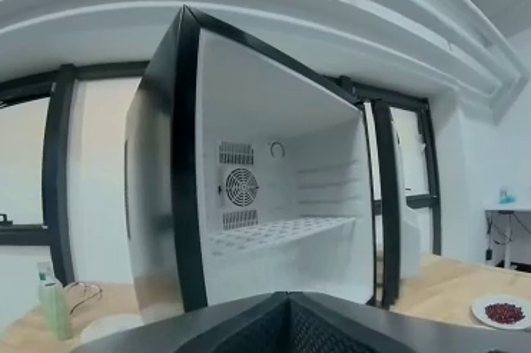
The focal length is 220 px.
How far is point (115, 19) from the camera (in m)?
0.662
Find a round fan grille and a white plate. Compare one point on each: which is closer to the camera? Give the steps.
Round fan grille: at (242, 187), depth: about 44.6 cm
White plate: at (112, 325), depth: about 37.0 cm
Depths: 37.0 < 44.6
Closer: white plate
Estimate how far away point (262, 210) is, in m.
0.497
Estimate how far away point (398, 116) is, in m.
1.537
